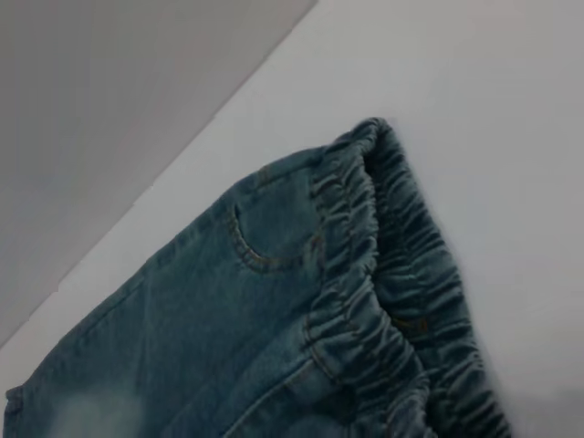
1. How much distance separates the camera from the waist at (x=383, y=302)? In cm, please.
26.6 cm
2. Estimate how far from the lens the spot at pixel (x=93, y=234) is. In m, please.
0.561 m
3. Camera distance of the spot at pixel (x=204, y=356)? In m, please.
0.366 m
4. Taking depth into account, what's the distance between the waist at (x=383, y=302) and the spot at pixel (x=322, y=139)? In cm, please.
13.6 cm
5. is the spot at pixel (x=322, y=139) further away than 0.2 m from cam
Yes
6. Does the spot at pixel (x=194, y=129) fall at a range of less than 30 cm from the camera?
No
